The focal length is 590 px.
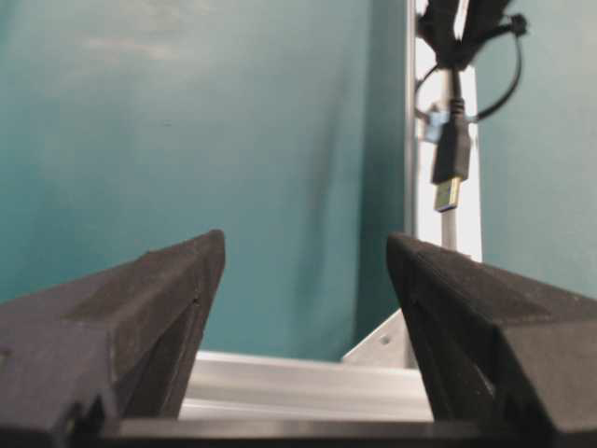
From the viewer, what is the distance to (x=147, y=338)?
0.100 meters

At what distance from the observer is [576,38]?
0.360 metres

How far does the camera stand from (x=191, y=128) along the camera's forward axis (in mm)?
317

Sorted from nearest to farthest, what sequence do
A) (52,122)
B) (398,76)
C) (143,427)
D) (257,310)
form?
(143,427), (257,310), (52,122), (398,76)

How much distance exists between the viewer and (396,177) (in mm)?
313

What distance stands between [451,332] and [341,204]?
0.188 m

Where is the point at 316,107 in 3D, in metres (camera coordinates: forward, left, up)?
(0.328, -0.016, 0.062)

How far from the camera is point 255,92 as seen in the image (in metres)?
0.329

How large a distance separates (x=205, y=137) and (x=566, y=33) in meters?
0.231

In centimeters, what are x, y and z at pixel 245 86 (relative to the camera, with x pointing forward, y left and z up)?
(33.1, 2.4, 7.5)

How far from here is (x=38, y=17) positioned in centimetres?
34.1

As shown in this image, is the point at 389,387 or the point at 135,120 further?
the point at 135,120

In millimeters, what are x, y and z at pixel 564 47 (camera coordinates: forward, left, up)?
(357, -167, 105)

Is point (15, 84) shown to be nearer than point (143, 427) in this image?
No

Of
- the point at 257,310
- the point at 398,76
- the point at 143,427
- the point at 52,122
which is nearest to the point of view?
the point at 143,427

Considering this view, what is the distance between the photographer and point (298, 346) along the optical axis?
0.274m

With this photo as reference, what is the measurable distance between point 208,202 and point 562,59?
22.8 cm

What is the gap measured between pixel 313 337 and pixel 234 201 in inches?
3.13

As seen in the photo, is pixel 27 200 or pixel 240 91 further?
pixel 240 91

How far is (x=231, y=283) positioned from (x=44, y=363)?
0.642 ft

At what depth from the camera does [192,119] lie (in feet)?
1.049

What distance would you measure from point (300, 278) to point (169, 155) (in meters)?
0.095

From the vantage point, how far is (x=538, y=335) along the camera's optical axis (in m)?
0.090
